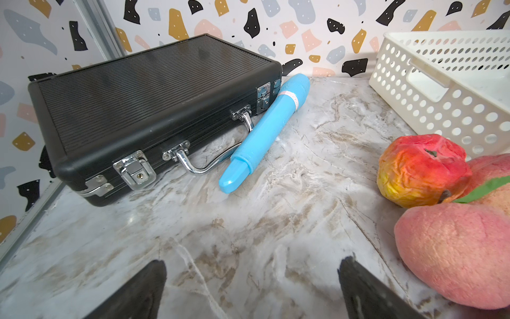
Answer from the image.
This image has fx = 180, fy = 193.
If I'm looking into the lens and want the blue cylinder at (x=247, y=157) moved next to the peach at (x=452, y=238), do I move it to my right or left? left
If this photo were flipped top to bottom, would the blue cylinder at (x=247, y=157) appear to the left or right of the peach? left
Would a camera move just long enough to touch the peach be too short to touch the blue cylinder at (x=247, y=157)? yes
